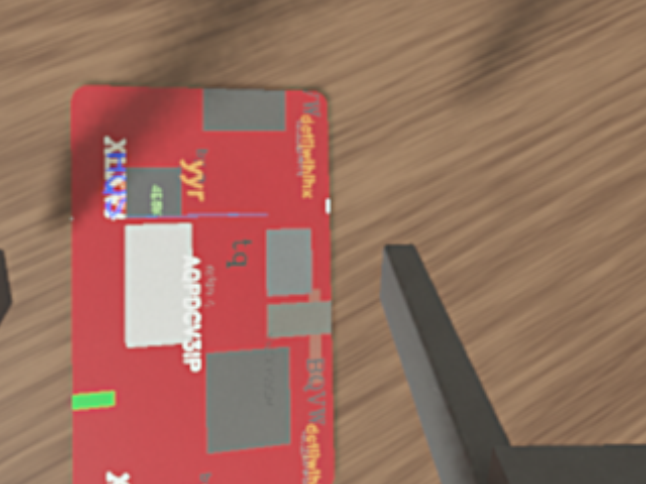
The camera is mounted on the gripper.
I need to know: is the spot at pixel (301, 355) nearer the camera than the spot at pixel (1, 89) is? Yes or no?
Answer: No.
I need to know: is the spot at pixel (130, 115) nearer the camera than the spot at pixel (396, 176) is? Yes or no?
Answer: Yes.
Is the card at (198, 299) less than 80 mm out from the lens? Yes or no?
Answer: No.
